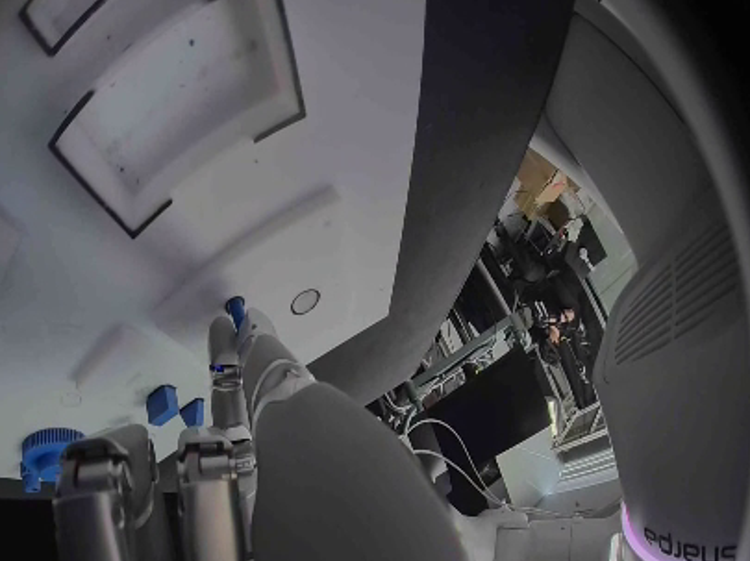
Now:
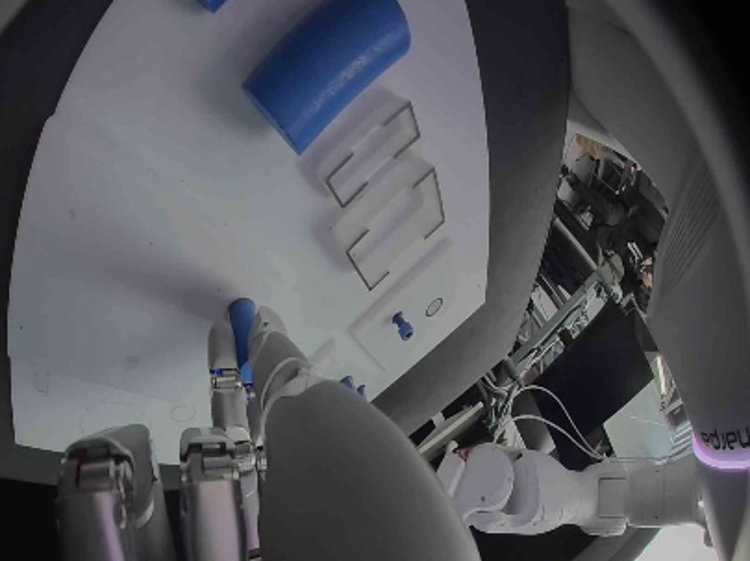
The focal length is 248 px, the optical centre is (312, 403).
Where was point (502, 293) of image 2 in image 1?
[411, 311]
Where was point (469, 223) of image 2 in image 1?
[375, 184]
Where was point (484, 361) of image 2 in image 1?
[384, 382]
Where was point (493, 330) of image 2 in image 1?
[396, 351]
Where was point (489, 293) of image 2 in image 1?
[395, 307]
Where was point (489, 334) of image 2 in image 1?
[391, 355]
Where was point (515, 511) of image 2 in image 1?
out of view
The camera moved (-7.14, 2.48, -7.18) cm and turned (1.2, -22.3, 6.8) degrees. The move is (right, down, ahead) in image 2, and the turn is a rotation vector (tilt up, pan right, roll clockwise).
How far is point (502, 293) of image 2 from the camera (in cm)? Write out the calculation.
In image 1: (411, 311)
Lens distortion: too large to triangulate
Depth by eye ≈ 30.3 cm
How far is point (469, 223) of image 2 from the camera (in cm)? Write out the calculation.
In image 1: (375, 184)
Lens distortion: too large to triangulate
Depth by eye ≈ 17.0 cm
